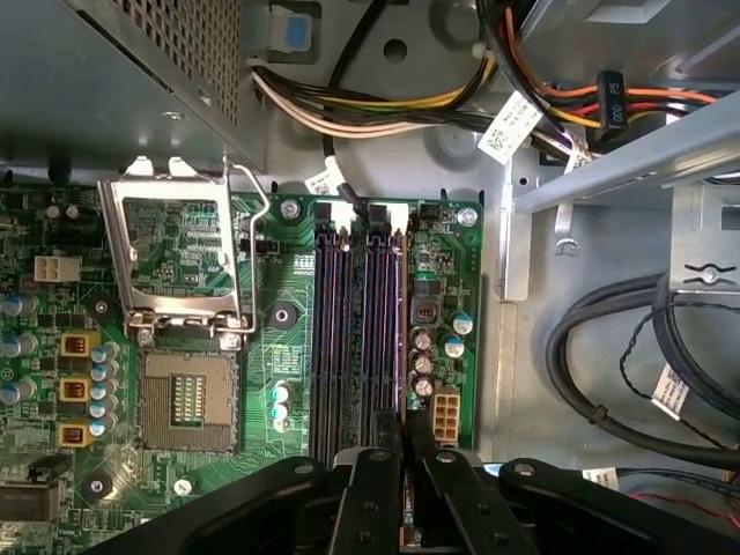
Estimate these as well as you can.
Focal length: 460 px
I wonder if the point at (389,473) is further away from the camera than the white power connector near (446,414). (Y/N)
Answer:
N
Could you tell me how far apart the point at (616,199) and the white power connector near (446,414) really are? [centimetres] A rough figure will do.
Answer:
~10cm
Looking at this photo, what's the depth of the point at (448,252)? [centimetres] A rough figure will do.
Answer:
19cm.
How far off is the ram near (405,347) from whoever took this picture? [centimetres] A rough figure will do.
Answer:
About 18cm from the camera.
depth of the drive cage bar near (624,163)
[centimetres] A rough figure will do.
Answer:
11cm, roughly.
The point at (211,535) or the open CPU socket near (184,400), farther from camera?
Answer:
Looks like the open CPU socket near (184,400).
